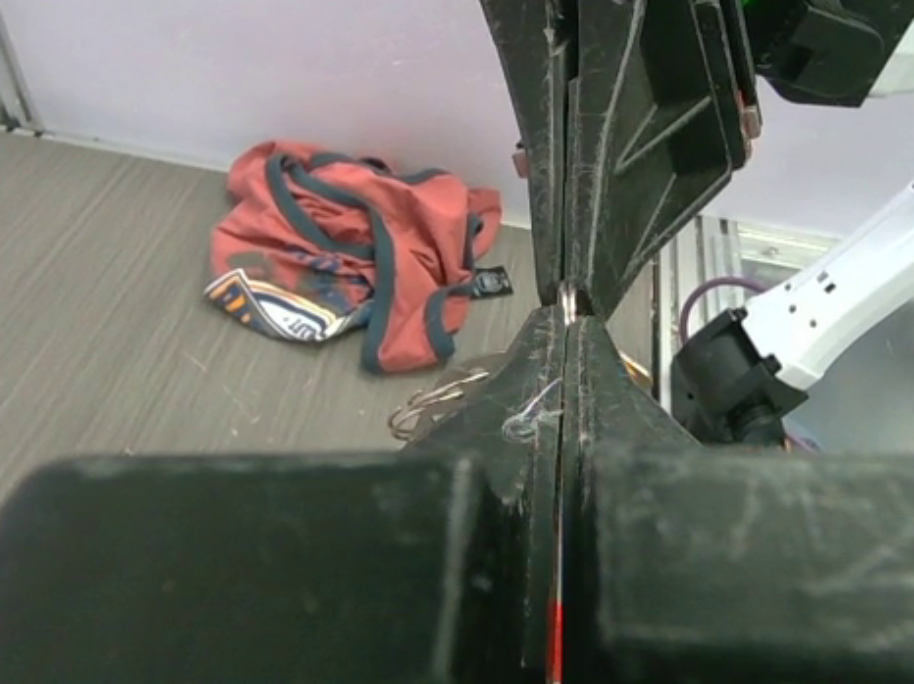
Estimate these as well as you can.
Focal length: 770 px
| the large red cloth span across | 23.1 cm |
